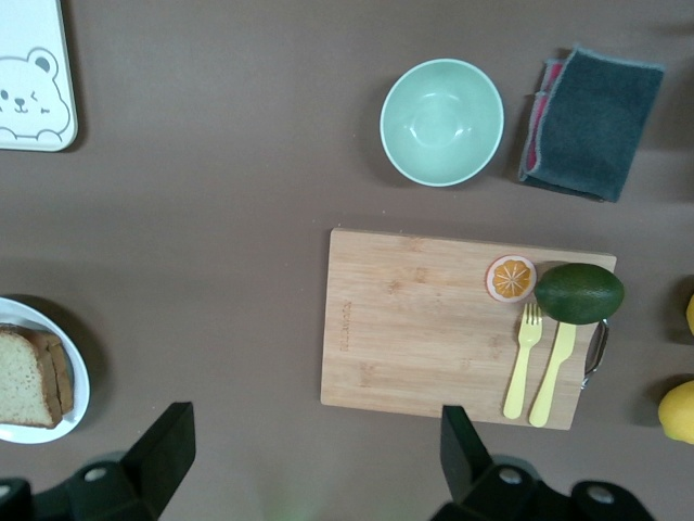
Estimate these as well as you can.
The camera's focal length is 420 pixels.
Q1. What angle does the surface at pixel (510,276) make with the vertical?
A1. 89 degrees

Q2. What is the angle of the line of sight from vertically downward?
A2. 17 degrees

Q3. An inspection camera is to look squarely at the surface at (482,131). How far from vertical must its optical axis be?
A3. 58 degrees

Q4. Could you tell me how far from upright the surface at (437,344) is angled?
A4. 88 degrees

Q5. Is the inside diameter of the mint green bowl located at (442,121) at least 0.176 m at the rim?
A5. no

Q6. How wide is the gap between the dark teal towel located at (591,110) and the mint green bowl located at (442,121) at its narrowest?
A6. 0.038 m

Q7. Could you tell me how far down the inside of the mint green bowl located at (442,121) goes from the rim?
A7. 0.043 m

